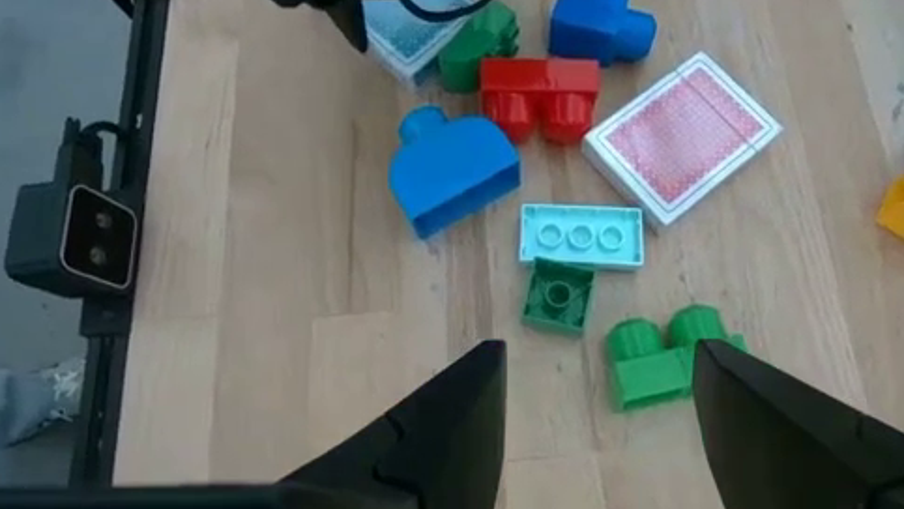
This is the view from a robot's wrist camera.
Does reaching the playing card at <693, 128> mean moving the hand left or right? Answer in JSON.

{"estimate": "right"}

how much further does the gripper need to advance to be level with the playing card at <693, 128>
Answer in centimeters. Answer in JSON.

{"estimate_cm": 24}

